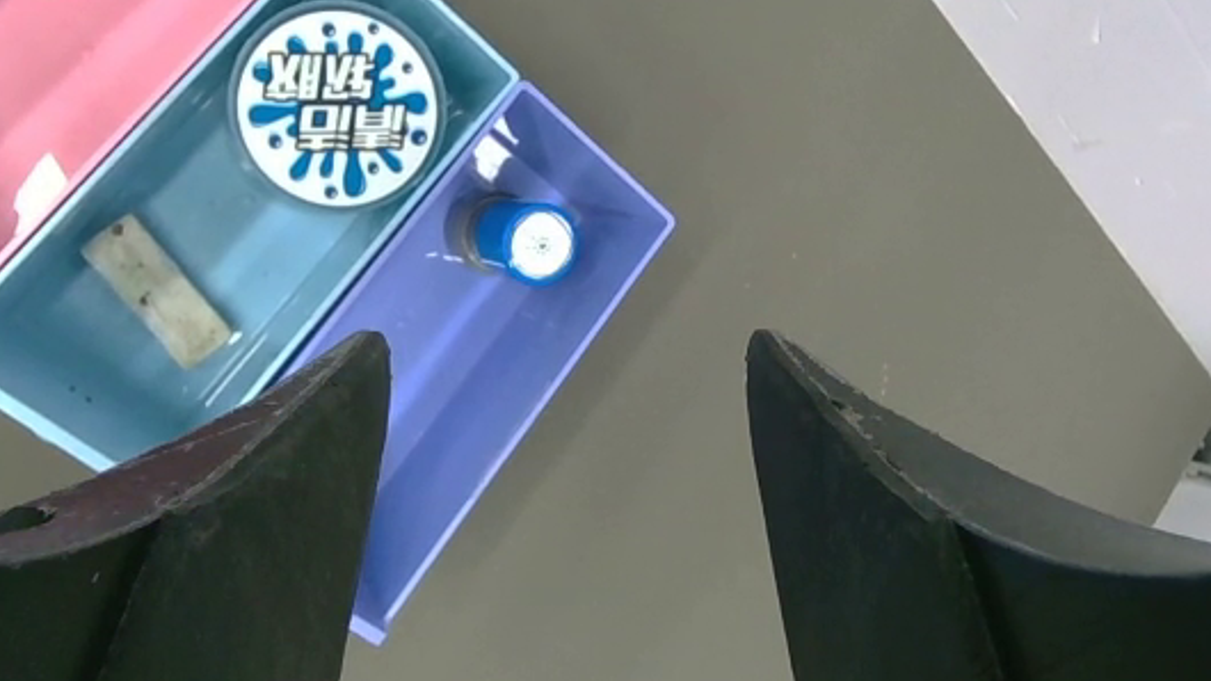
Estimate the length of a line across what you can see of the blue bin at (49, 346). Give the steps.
Physical size ~ 16.7 cm
Edge pixels: (36, 430), (442, 3)
Size in the image = sqrt((442 - 36)**2 + (430 - 3)**2) = 589 px
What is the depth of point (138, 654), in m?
0.064
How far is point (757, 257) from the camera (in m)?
0.409
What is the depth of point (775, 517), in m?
0.129
